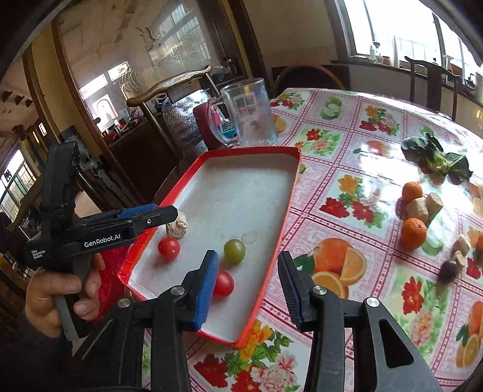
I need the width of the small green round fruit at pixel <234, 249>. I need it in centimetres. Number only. 2.5
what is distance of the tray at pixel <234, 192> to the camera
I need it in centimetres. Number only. 30.6
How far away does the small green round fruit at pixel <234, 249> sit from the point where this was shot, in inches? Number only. 8.1
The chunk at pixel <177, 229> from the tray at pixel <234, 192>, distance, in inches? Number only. 4.3
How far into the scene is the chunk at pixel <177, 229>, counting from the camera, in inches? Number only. 10.1
